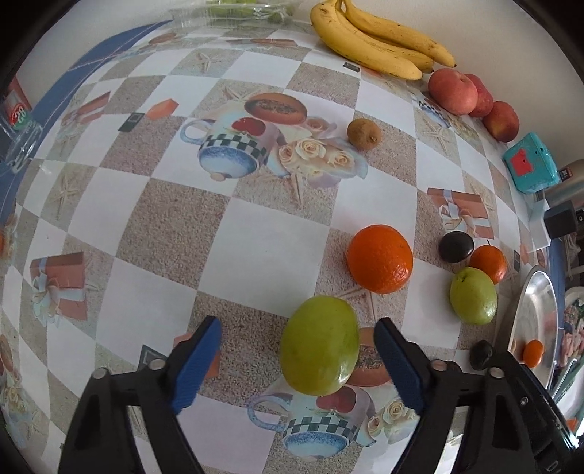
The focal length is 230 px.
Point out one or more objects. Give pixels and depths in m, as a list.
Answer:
- green mango-like fruit (319, 345): 0.092 m
- orange (379, 259): 0.110 m

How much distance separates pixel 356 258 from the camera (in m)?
0.12

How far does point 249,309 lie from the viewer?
0.12m

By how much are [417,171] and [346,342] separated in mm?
158

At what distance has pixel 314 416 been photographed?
0.371 feet

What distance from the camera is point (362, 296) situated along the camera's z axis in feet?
0.45

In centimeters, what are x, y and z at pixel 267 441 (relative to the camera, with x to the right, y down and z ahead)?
(-1.8, 11.6, 10.5)

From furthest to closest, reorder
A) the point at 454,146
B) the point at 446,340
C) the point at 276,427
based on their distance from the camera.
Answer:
the point at 454,146 → the point at 446,340 → the point at 276,427

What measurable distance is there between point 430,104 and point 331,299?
0.29 meters

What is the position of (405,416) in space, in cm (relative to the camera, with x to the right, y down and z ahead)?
(8.2, 12.0, 12.1)

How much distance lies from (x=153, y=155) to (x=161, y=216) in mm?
55

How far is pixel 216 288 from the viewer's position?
12.3cm

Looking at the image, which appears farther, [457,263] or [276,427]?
[457,263]

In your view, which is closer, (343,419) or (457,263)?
(343,419)

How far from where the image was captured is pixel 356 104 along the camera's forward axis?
171 millimetres

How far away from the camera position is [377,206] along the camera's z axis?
0.15m

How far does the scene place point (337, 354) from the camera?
0.09 metres

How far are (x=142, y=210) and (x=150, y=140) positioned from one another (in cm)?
6.4
